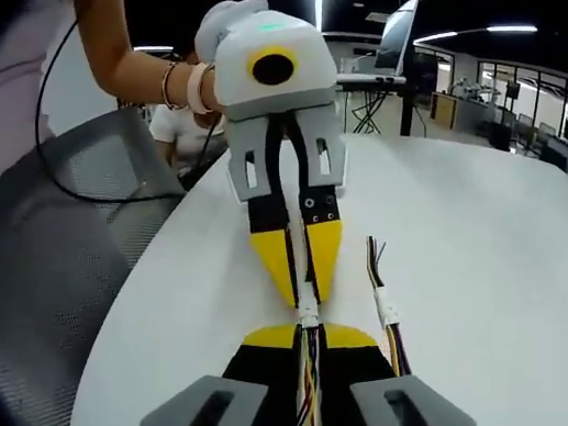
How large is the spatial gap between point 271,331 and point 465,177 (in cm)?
42.5

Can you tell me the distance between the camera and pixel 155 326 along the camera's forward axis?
0.15 m

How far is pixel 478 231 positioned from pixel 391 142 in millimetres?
339

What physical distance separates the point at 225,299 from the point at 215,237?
8.5 centimetres

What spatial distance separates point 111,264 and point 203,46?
24.9cm

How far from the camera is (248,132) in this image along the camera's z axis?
0.520ft

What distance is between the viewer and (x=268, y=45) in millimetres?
103

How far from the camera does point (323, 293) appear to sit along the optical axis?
0.13 meters

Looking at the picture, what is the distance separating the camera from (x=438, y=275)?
0.17 m

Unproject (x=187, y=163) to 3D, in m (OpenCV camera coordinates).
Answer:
(-0.366, -0.188, 0.800)

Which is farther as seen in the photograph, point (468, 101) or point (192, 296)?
point (468, 101)

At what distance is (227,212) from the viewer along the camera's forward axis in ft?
0.94

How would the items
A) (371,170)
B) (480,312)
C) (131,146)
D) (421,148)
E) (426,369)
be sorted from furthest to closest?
(421,148) > (371,170) > (131,146) > (480,312) > (426,369)

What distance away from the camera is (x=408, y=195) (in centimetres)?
28.3

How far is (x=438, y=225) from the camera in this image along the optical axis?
0.23 meters

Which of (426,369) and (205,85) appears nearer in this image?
(426,369)

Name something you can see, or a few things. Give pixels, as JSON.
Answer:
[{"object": "spare wired cable", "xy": [385, 306]}]

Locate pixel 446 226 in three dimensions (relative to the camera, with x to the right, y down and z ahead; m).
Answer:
(0.191, 0.015, 0.222)
